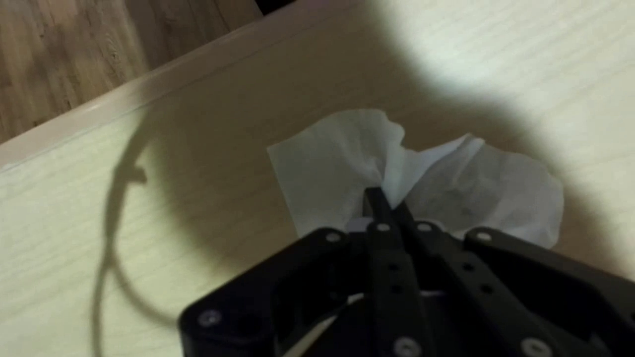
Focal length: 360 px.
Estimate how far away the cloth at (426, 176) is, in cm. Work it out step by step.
Physical size ~ 13.4 cm
Opposite edges: (274, 170), (561, 183)
Size in the image = sqrt((561 - 274)**2 + (183 - 170)**2) = 287 px
Depth = focal length * physical size / size in the image = 360 * 13.4 / 287 = 16.8 cm
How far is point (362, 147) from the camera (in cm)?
17.0
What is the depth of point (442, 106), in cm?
17.7
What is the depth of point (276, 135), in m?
0.190
